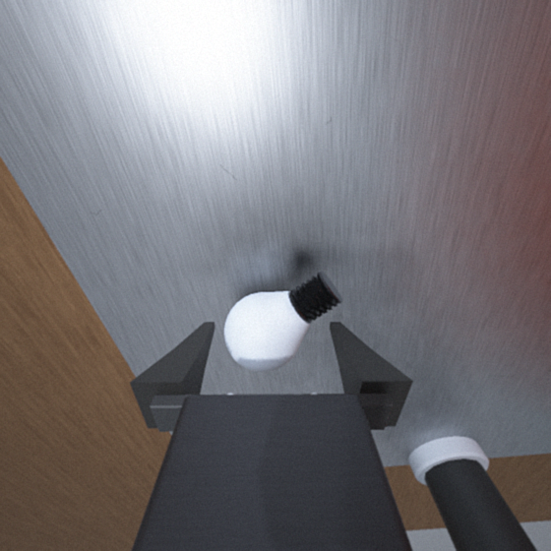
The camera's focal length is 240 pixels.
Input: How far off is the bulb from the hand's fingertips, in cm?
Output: Around 1.2 cm to the bulb.
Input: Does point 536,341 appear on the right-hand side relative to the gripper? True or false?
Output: True
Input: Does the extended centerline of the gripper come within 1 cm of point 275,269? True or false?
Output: False
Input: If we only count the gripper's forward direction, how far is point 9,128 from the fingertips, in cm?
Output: 3.1 cm in the pointing direction.
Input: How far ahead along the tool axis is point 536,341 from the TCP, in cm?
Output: 4.1 cm more.
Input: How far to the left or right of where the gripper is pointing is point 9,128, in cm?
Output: Around 14.6 cm to the left.
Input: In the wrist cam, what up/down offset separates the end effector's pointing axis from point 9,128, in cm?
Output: Should be 11.3 cm up.
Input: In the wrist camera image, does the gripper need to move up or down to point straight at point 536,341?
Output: Head down to aim at point 536,341.
